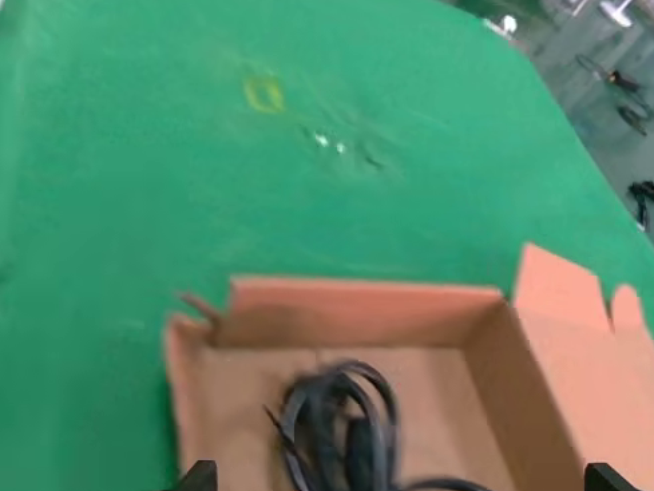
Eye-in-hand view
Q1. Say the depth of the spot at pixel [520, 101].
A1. 653 mm

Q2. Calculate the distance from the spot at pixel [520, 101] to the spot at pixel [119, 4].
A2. 467 mm

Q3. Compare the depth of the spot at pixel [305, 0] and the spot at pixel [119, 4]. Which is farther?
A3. The spot at pixel [305, 0]

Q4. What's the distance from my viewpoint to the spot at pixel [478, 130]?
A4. 561 mm

